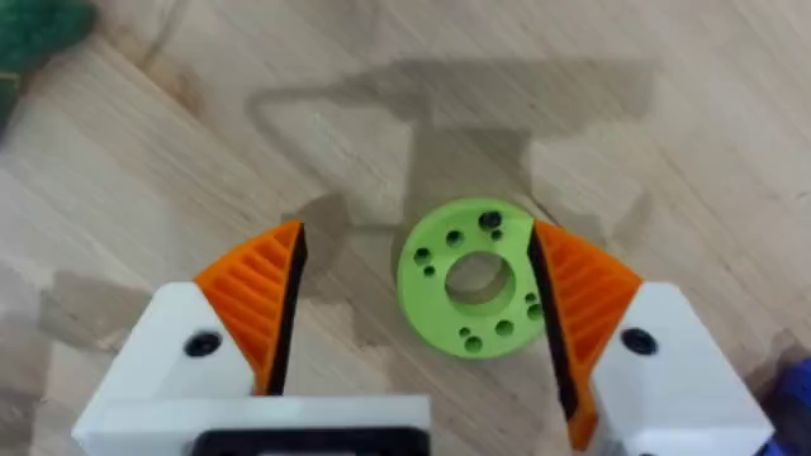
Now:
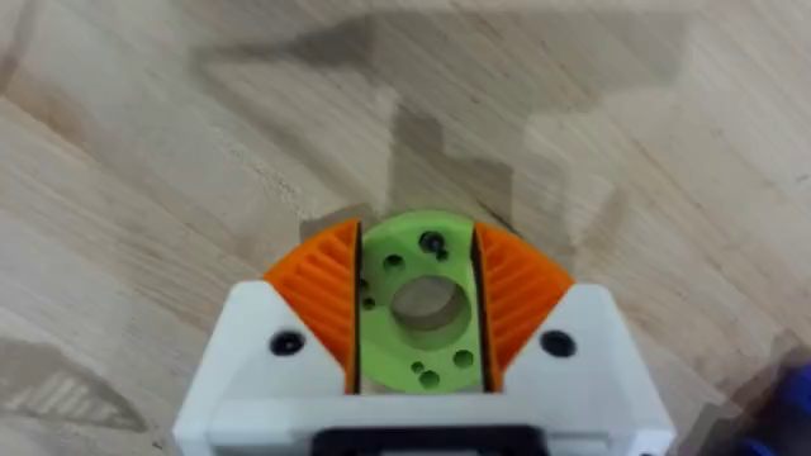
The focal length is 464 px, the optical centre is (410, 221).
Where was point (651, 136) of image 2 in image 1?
[676, 149]
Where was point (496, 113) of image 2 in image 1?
[548, 119]
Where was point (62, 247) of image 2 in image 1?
[170, 205]
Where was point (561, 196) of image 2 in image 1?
[598, 195]
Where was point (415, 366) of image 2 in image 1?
[462, 331]
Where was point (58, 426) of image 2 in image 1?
hidden
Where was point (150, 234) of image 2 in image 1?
[246, 200]
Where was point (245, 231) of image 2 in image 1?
[327, 203]
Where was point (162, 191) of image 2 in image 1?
[262, 163]
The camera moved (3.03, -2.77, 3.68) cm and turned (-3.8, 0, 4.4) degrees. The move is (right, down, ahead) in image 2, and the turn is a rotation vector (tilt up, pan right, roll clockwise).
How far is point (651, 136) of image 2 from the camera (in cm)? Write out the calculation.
Same point in image 1: (676, 149)
Lens distortion: small
Without the rotation = (676, 149) rotated by (3.8, 0, -4.4) degrees = (672, 97)
Disparity in y = 97 - 136 = -39 px
Pixels from centre = 97 - 221 = -124 px
Depth = (focal length * move down - pixels from centre * move ahead) / disparity = (464 * (-2.77) - (-124) * 3.68) / (-39) = (-1285.28 - (-456.32)) / (-39) = -828.96 / (-39) = 21.3 cm
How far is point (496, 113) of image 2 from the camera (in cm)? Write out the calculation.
Same point in image 1: (548, 119)
Lens distortion: small
Without the rotation = (548, 119) rotated by (3.8, 0, -4.4) degrees = (541, 76)
Disparity in x = 541 - 496 = 45 px
Pixels from centre = 541 - 410 = 131 px
Depth = (focal length * move right - pixels from centre * move ahead) / disparity = (464 * 3.03 - 131 * 3.68) / 45 = (1405.92 - 482.08) / 45 = 923.84 / 45 = 20.5 cm
